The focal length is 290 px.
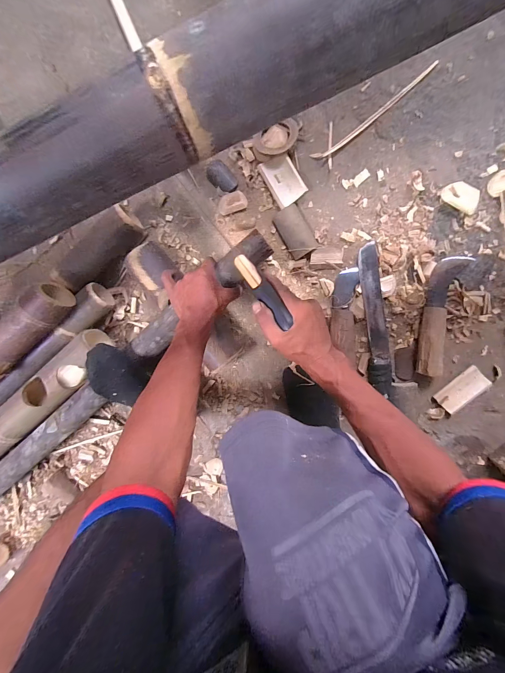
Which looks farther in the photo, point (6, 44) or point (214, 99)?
point (6, 44)

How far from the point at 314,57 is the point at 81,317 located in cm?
54.1

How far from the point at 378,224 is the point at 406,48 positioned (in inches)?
14.86

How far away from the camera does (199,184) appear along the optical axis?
0.565 metres

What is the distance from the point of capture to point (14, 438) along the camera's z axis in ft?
2.016

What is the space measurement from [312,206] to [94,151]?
0.436 meters

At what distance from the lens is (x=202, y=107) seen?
19.9 centimetres

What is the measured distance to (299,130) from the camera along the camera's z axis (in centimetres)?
53.7

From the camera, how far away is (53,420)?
0.590m

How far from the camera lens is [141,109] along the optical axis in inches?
7.70

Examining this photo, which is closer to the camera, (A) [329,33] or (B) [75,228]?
(A) [329,33]

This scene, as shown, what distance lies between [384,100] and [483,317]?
1.445ft

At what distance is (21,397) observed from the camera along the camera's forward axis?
0.577 meters

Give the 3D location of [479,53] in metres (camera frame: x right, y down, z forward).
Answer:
(0.388, -0.484, 0.491)

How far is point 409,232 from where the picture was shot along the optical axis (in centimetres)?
54.3

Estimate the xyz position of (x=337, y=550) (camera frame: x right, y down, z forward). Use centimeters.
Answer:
(4.9, 12.3, 16.4)

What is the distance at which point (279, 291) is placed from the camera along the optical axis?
0.400 metres

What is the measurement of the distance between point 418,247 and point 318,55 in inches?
17.45

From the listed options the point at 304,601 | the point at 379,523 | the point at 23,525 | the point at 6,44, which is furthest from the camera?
the point at 23,525

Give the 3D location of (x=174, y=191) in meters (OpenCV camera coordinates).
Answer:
(-0.156, -0.290, 0.573)

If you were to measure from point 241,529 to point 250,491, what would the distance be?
2.4cm

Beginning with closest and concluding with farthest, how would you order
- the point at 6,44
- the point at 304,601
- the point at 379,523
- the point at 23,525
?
1. the point at 304,601
2. the point at 379,523
3. the point at 6,44
4. the point at 23,525

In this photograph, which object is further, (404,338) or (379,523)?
(404,338)
